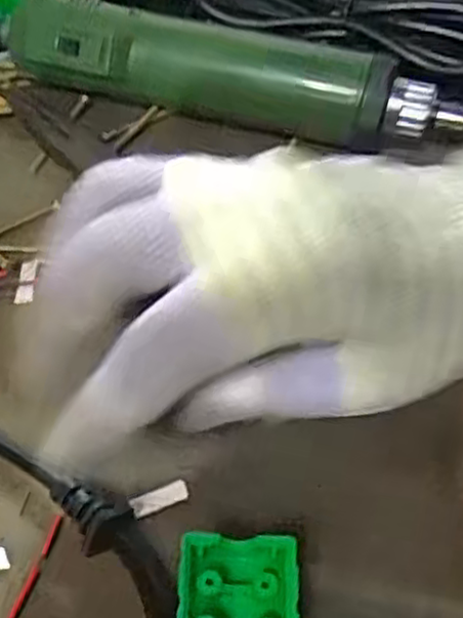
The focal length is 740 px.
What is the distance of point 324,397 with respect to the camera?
0.710ft

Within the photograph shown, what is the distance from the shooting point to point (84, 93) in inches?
15.19

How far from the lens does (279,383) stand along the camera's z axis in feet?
0.693

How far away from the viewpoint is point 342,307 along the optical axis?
19.1cm

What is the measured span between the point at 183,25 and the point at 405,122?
0.366ft

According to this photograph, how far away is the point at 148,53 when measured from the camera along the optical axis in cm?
36.4

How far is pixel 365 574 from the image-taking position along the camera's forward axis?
0.236 m

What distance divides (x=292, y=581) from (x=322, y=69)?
239 mm

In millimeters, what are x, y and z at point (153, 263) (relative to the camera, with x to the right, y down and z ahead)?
(-20, -11, 192)

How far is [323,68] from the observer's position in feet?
1.164

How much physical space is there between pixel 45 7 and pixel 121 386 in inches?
9.97

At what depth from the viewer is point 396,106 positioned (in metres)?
0.355

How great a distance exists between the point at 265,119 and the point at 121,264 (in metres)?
0.199

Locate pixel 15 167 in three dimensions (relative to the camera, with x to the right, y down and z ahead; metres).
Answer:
(-0.103, -0.066, 0.359)

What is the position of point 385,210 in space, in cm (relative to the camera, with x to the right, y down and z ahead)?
(4.0, -2.5, 20.4)

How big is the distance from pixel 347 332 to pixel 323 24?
0.243 m

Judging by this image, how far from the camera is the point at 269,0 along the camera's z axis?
1.312 feet
